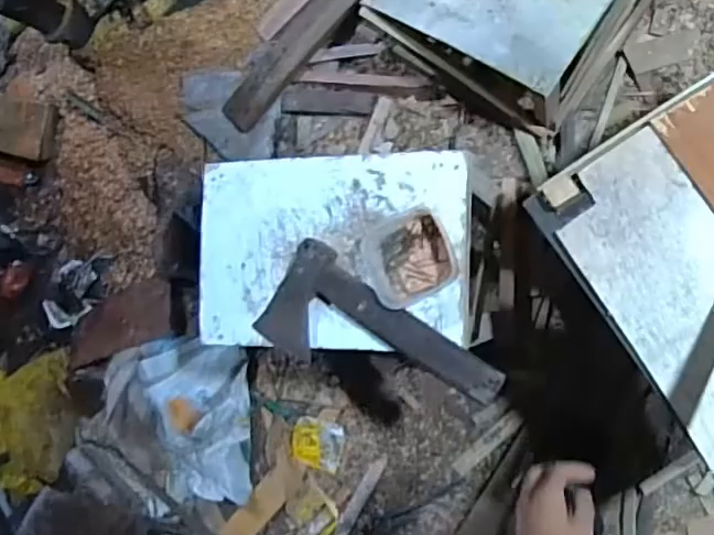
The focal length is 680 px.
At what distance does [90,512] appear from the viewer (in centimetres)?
116.0

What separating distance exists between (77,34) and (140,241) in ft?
1.417

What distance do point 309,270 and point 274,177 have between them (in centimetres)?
13.0

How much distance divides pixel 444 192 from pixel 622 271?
219 millimetres

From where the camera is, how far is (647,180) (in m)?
0.638

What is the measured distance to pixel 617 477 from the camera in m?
0.975

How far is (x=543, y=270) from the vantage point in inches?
40.25

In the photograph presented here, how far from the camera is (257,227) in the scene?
83.0 centimetres

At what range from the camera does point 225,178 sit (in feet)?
2.774

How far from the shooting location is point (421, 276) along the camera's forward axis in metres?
0.756

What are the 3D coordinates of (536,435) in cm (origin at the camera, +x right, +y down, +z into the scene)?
(29.4, 27.8, 107.4)

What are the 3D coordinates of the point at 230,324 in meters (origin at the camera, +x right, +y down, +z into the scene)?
(-0.159, 0.067, 0.838)

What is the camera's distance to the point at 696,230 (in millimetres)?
614

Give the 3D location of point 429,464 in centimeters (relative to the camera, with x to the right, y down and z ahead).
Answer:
(11.6, 32.7, 109.4)

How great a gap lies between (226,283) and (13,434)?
26.62 inches

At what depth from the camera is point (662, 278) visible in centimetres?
62.5
